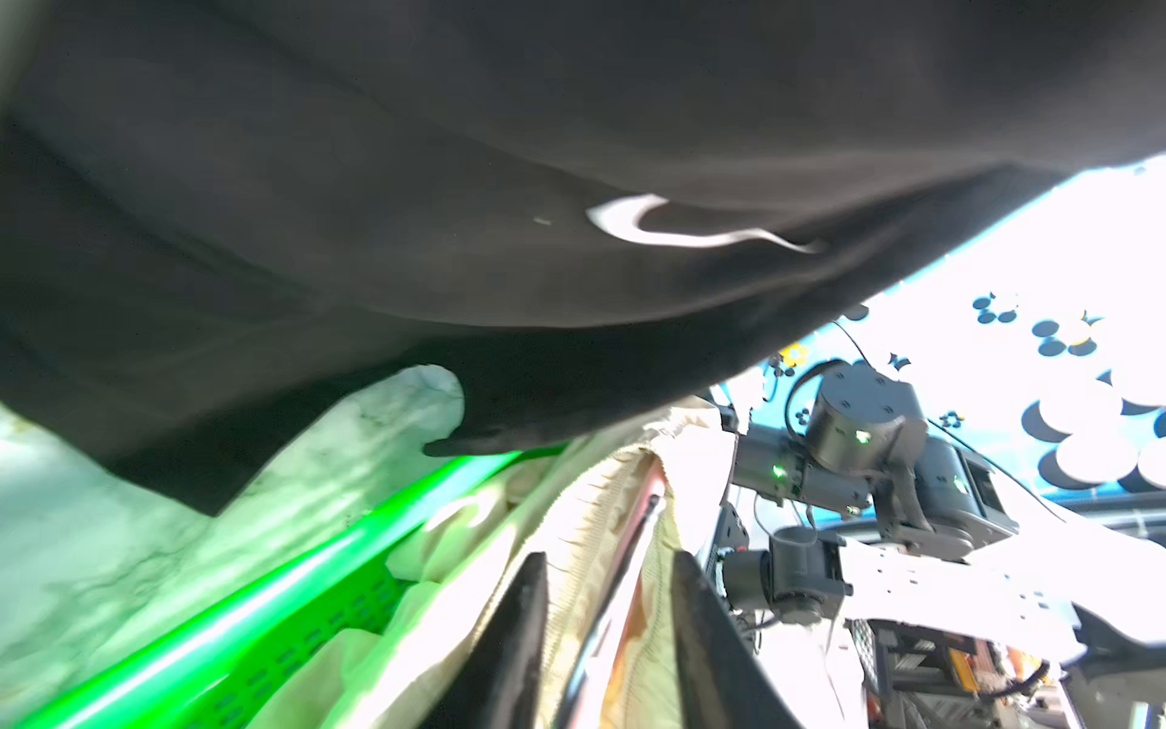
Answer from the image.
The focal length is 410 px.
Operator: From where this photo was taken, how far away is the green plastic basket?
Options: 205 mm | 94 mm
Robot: 205 mm
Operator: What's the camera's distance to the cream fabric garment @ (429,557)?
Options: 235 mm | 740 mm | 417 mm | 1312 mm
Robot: 235 mm
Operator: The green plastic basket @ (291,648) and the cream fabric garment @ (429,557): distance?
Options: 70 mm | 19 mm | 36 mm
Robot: 70 mm
